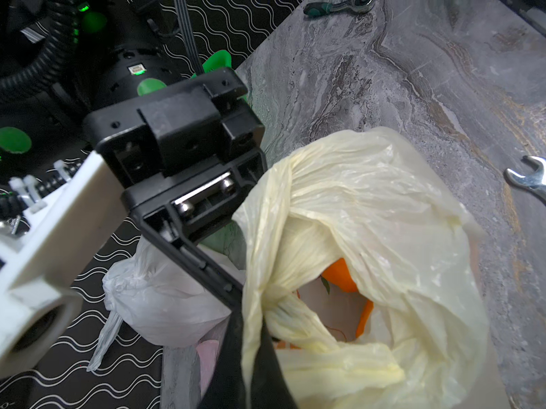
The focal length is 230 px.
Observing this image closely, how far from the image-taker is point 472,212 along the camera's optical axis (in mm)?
258

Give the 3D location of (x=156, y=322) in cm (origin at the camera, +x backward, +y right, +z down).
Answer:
(-30.7, -16.1, 15.1)

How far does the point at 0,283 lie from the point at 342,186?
13.5 centimetres

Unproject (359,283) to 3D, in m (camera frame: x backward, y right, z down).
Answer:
(-0.102, 0.035, 0.031)

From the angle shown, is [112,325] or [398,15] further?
[112,325]

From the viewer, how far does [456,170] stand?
0.27 m

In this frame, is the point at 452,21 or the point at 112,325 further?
the point at 112,325

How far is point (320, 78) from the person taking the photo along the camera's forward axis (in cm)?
42.7

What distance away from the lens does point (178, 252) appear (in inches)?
3.81

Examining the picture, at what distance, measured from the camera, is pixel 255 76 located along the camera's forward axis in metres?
0.56

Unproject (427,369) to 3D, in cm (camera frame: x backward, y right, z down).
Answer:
(-9.5, 5.7, 5.8)

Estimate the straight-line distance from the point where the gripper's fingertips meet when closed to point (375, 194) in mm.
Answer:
74

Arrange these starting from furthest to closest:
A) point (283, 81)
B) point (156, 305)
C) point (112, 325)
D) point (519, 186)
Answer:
point (283, 81)
point (112, 325)
point (156, 305)
point (519, 186)

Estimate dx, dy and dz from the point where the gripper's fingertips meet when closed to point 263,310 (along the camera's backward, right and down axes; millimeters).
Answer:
(0, 5, -5)

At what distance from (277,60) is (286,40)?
0.158ft

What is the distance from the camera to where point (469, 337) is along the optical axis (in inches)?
3.38

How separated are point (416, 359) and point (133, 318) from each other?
33.4cm

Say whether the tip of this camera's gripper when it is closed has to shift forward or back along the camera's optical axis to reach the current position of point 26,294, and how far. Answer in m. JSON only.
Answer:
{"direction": "back", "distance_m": 0.022}

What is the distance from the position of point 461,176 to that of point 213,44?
63.7 centimetres

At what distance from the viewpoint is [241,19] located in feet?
1.88

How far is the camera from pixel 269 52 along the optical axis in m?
0.55

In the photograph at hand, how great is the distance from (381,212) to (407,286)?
0.03 m

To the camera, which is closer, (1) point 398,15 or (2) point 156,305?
(2) point 156,305

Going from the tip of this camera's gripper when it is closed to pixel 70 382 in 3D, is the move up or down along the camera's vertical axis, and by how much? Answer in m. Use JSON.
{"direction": "down", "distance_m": 0.258}

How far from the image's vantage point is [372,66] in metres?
0.37

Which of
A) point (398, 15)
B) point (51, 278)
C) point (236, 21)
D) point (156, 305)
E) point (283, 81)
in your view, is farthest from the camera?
point (236, 21)

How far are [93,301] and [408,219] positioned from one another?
0.60 meters
